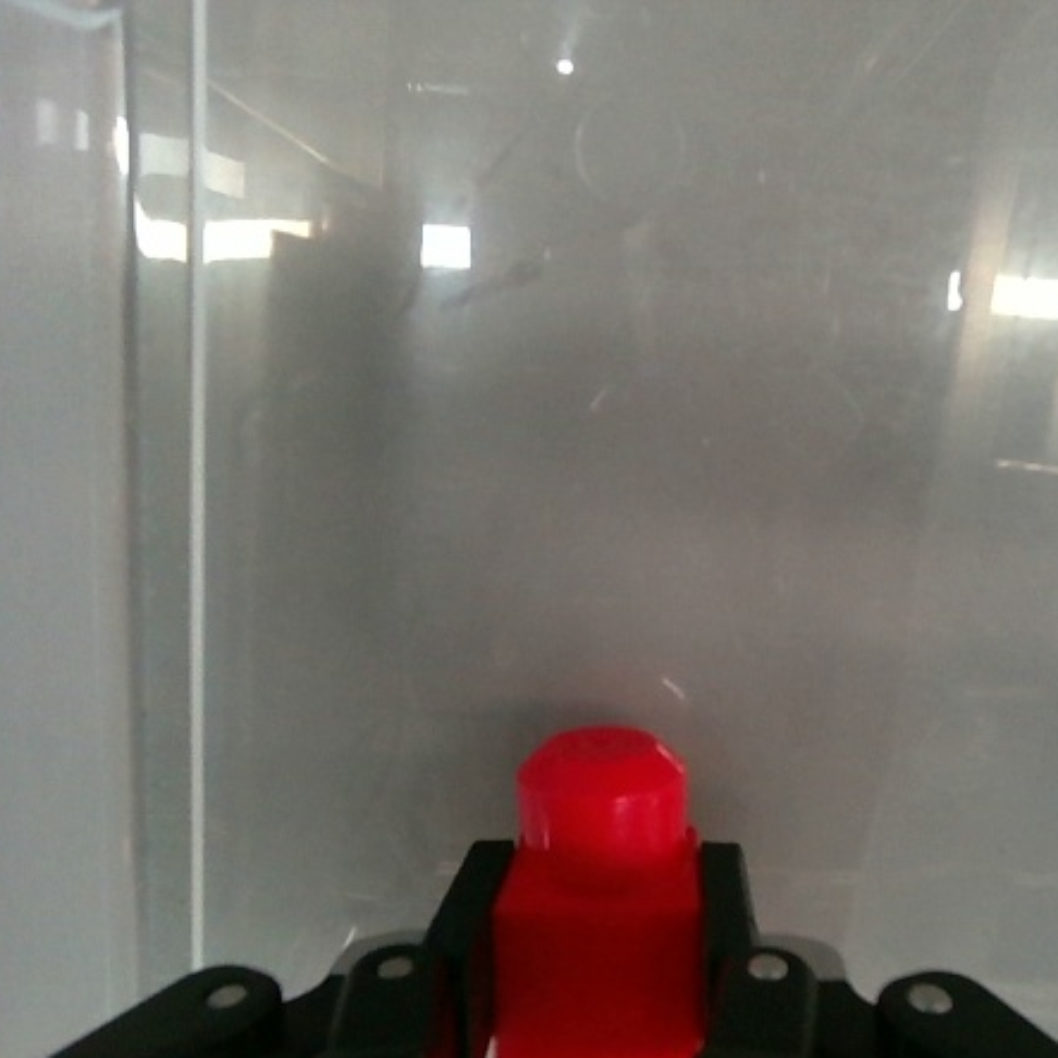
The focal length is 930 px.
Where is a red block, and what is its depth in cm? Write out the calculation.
Pixel: (598, 908)
Edge pixels: (495, 933), (698, 933)
Size in pixels = 698 - 495 = 203 px
True size ≈ 2.9 cm
Depth = focal length × true size / size in pixels = 930 × 2.9 / 203 = 13.3 cm
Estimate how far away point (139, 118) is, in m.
0.14
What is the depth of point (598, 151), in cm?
13.6
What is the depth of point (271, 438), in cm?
14.9
